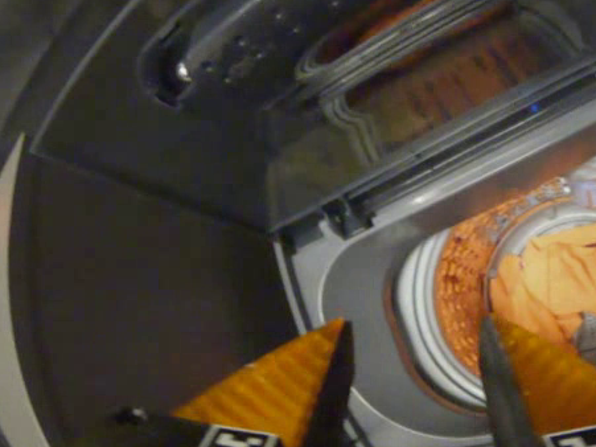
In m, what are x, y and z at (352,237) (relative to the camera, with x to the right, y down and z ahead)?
(0.044, 0.013, 0.354)

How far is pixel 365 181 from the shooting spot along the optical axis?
32.2cm

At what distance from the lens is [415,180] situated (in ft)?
1.040

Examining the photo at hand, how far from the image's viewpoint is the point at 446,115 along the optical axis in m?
0.259

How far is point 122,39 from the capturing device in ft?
0.551

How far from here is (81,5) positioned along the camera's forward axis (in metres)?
0.458

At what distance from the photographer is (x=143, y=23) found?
0.162m

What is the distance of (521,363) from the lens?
0.335 feet

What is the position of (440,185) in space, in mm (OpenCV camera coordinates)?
(104, -31, 304)

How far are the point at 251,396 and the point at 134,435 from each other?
0.122 feet

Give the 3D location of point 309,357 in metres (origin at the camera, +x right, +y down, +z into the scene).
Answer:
(0.001, 0.046, 0.125)

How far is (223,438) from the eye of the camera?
0.244 ft

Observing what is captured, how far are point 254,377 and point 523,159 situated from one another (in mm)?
237

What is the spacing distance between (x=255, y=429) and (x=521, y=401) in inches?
2.41

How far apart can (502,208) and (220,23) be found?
25.2cm

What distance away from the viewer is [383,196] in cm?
33.4

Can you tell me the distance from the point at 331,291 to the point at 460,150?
0.554 ft
